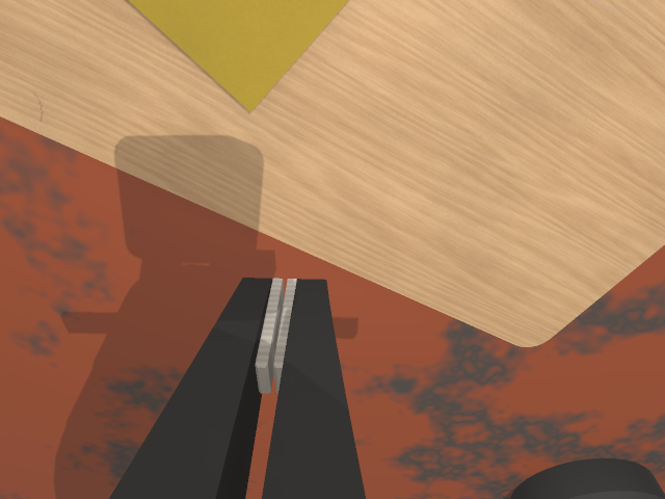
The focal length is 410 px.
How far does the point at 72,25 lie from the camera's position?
117 millimetres

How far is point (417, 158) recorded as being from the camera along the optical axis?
13.9cm

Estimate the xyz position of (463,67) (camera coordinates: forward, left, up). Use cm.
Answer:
(12.2, -3.9, 5.4)

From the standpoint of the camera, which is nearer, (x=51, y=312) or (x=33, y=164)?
(x=33, y=164)

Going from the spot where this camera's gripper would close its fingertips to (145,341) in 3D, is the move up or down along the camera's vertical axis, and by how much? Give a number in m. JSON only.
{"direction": "down", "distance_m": 0.034}

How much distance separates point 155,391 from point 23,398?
2.86 inches

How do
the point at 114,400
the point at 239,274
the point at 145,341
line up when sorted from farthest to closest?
1. the point at 114,400
2. the point at 145,341
3. the point at 239,274

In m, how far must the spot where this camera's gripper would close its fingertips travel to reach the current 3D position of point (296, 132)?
0.063

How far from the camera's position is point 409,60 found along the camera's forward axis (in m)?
0.122

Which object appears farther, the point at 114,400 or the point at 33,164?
the point at 114,400

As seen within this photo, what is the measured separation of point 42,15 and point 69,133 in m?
0.034

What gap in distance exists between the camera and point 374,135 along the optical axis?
134 millimetres

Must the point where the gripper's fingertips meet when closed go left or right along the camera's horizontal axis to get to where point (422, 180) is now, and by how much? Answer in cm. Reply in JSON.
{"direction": "right", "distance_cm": 4.2}

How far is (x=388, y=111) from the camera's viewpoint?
130 millimetres

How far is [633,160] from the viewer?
139 mm

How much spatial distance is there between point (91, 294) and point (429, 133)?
0.502ft

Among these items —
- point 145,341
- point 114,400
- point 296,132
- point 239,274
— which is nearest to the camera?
point 296,132

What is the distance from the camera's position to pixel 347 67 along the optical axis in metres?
0.123

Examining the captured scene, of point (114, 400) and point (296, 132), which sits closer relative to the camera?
point (296, 132)

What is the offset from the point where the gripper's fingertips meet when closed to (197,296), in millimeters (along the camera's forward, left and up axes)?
(84, 47, -11)

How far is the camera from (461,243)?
0.519 ft

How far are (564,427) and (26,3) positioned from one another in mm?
296

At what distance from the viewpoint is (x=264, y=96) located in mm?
125

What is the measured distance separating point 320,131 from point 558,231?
0.097m

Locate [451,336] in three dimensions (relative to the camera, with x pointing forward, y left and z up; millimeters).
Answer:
(189, -55, -40)

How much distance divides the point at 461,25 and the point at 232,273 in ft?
0.393

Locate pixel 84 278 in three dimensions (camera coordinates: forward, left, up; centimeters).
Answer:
(17.2, 10.4, -1.2)
